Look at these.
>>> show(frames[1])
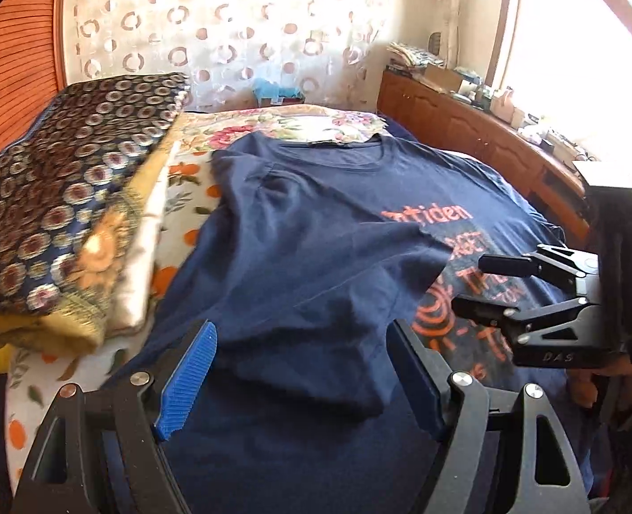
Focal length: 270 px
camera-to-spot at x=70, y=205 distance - 3.9 in
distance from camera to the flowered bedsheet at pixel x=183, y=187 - 10.3 in
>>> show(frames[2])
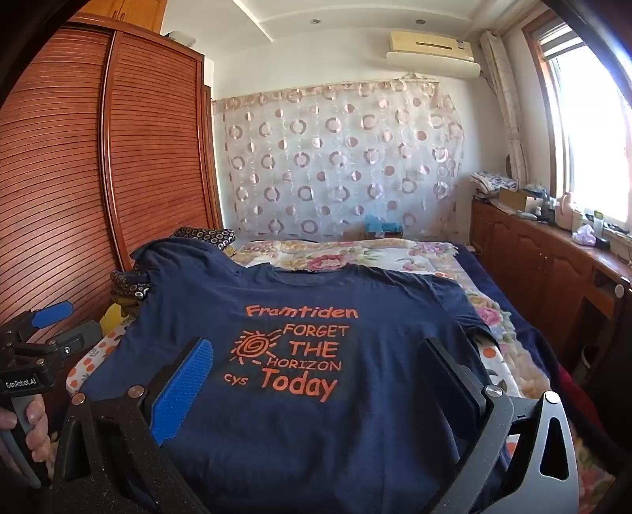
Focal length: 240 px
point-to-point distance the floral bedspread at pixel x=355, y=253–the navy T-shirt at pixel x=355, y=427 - 50.2 in
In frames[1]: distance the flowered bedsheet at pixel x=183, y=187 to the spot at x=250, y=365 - 8.1 in
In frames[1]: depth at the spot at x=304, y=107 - 52.0 in
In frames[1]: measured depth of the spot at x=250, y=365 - 5.6 in
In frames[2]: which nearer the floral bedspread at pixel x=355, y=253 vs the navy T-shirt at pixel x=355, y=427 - the navy T-shirt
